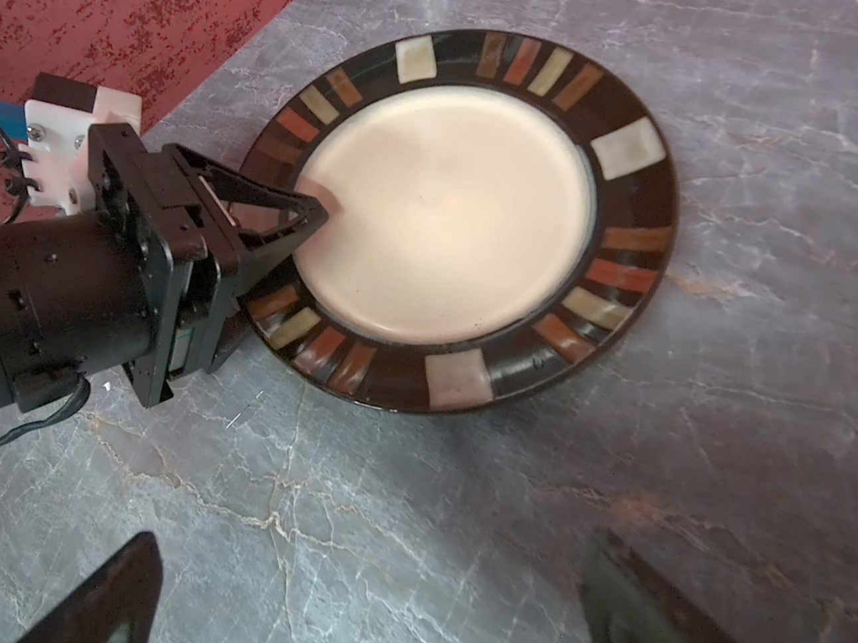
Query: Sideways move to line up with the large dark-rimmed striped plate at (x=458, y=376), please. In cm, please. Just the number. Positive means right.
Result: 4.3
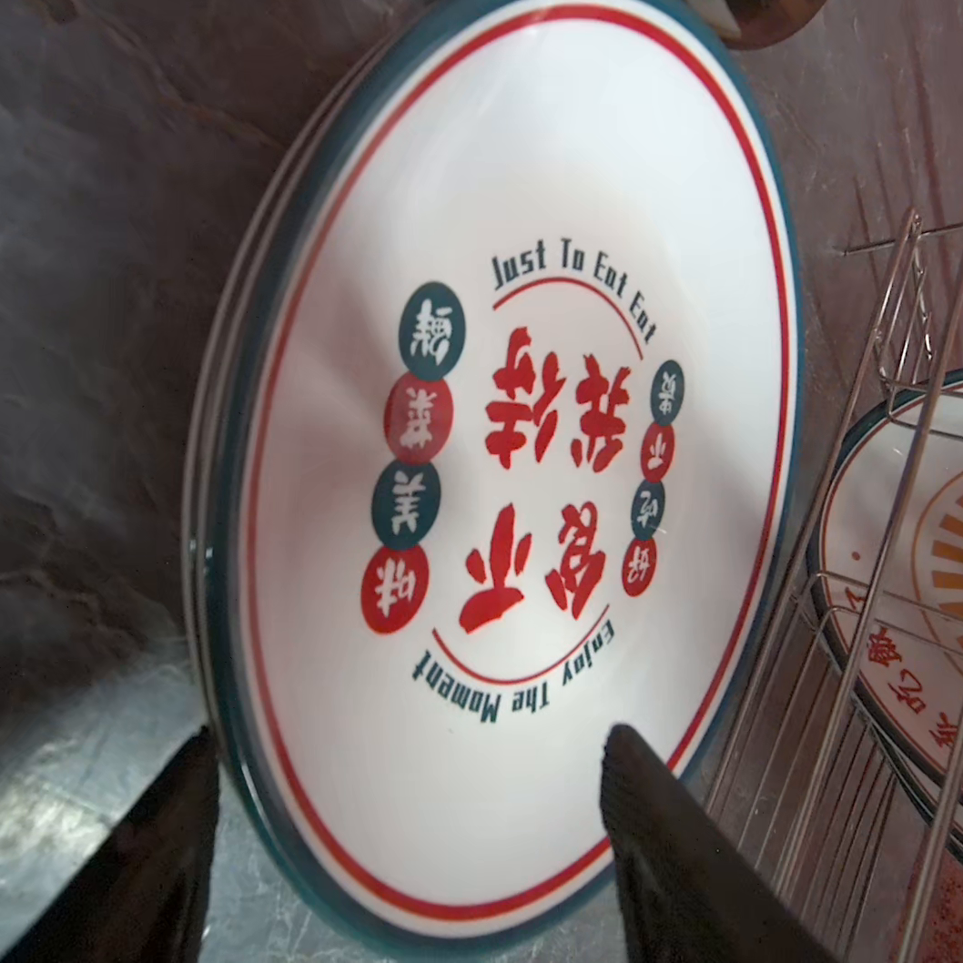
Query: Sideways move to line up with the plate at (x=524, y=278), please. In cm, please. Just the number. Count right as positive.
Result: 2.7
